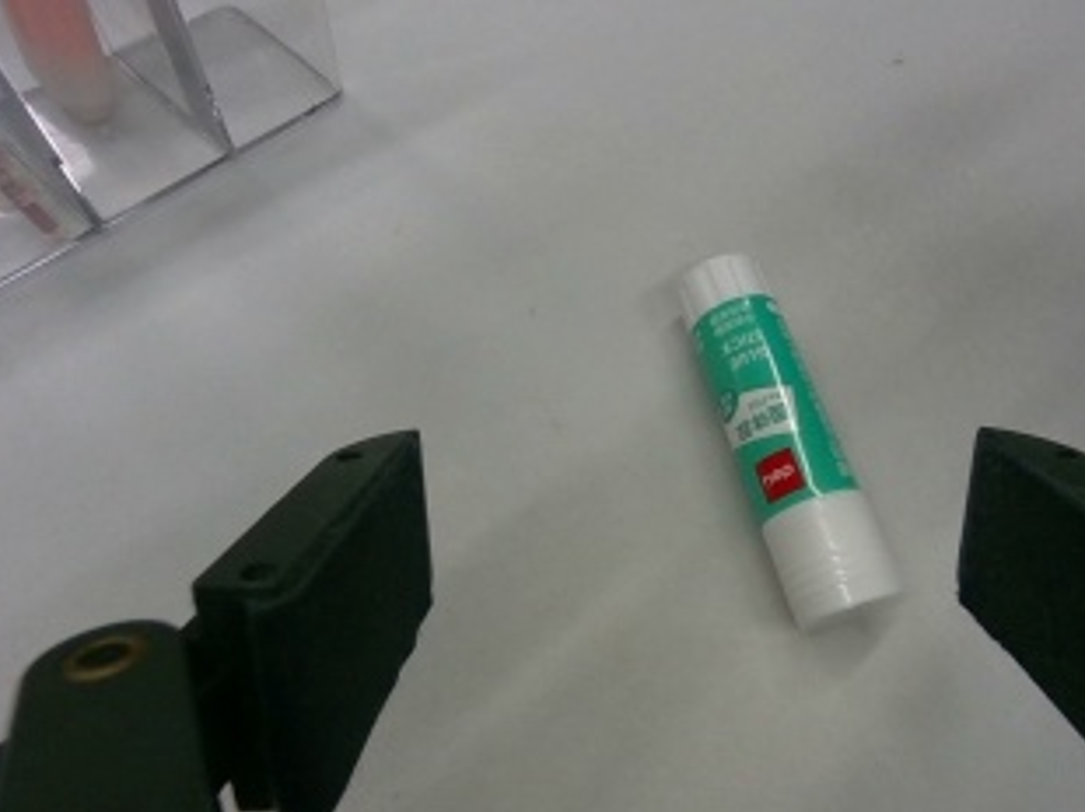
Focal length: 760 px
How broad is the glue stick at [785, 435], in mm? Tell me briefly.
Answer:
Width-wise, the glue stick at [785, 435] comes in at 24 mm.
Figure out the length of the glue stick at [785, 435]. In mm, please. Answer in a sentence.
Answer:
The longest measurement of the glue stick at [785, 435] is around 95 mm.
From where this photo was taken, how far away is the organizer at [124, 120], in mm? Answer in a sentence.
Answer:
The distance between the camera and the organizer at [124, 120] comes out to 190 mm.
